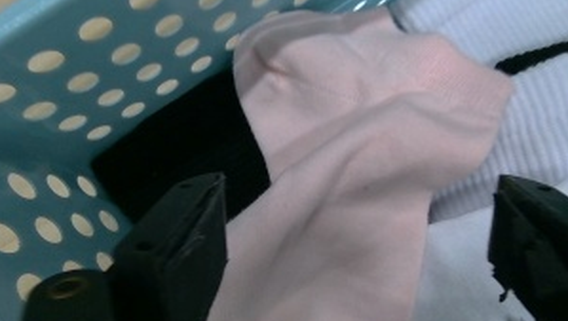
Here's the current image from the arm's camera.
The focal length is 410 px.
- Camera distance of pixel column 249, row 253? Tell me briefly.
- 12.4 centimetres, roughly.
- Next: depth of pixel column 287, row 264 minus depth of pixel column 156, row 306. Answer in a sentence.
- Pixel column 287, row 264 sits 6.5 centimetres further back.
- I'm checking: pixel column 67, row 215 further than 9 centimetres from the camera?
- yep
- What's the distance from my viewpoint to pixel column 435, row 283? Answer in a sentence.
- That's 14.2 centimetres.
